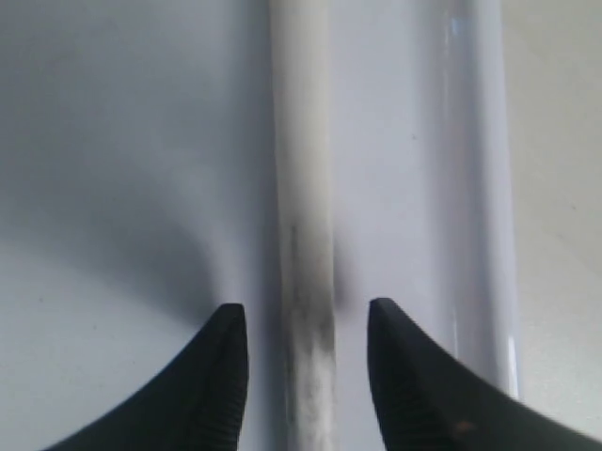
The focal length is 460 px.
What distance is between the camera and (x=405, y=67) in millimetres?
123

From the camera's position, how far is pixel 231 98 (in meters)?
0.120

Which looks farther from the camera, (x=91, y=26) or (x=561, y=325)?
(x=561, y=325)

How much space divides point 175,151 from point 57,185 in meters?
0.031

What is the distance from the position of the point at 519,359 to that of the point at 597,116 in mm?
75

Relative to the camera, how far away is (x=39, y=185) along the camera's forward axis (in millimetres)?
119

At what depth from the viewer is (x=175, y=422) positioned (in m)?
0.068

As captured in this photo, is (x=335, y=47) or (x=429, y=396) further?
(x=335, y=47)

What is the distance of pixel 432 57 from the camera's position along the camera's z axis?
122 mm

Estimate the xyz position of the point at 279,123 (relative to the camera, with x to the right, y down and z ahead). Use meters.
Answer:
(-0.005, -0.022, 0.121)

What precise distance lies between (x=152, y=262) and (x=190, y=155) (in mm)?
31

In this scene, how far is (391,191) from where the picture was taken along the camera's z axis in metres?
0.128

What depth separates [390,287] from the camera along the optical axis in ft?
0.436

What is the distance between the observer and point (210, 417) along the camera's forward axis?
0.261ft

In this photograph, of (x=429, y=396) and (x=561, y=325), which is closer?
(x=429, y=396)

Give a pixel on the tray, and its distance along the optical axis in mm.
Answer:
[123, 188], 121 mm

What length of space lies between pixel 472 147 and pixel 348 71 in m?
0.039

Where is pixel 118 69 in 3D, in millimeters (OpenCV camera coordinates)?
(-45, -34, 117)
